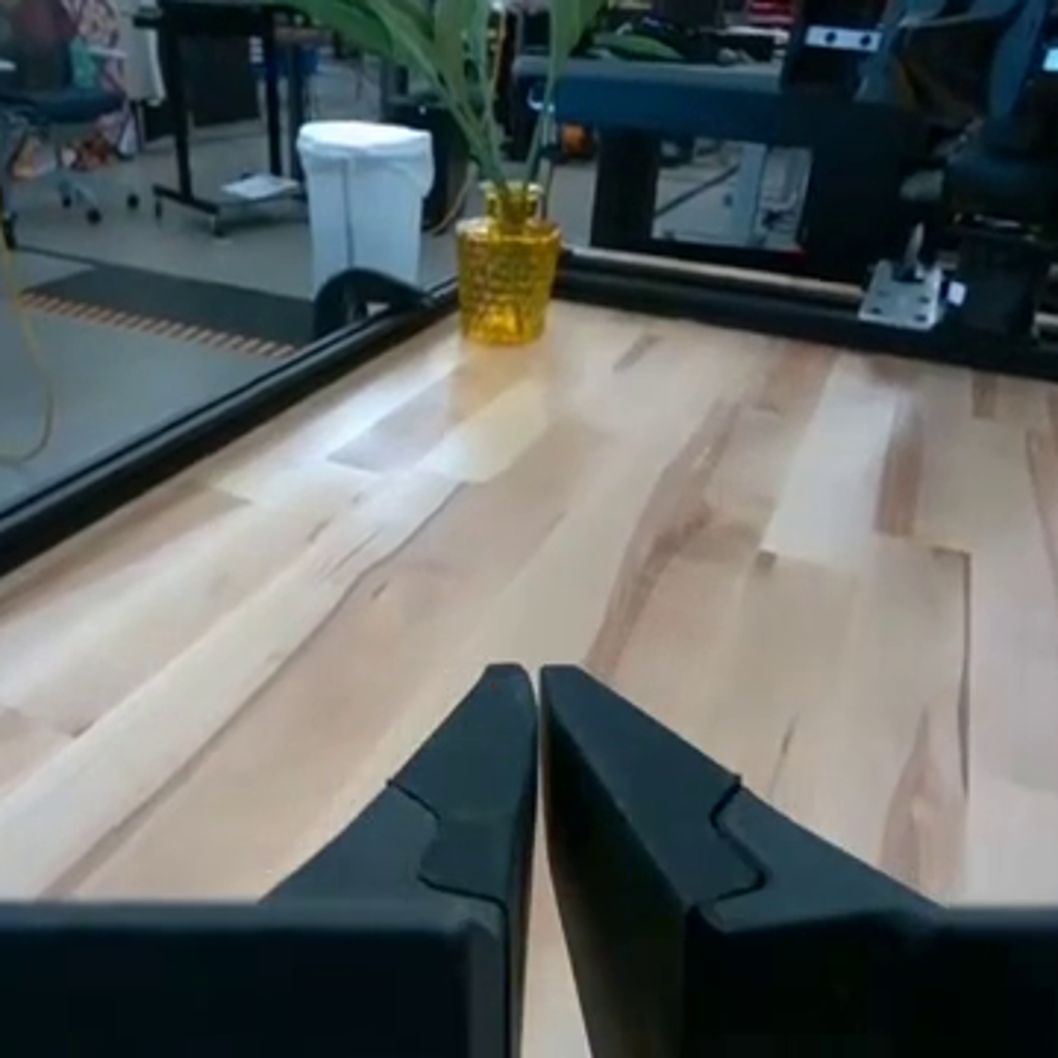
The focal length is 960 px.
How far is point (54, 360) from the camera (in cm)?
291.6
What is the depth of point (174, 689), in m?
0.329
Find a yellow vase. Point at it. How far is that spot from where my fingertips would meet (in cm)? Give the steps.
Where the fingertips would meet: pixel (540, 704), depth ~ 11.0 cm
Yellow vase: pixel (506, 239), depth ~ 63.5 cm
Ahead = object depth - fingertip depth = 63.5 - 11.0 = 52.5 cm
Right of the fingertips ~ 2.6 cm
Down from the fingertips ~ -21.8 cm
Straight-line distance = sqrt(ahead**2 + right**2 + down**2) = sqrt(52.5**2 + 2.6**2 + (-21.8)**2) = 56.9 cm
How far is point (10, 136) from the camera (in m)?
4.205
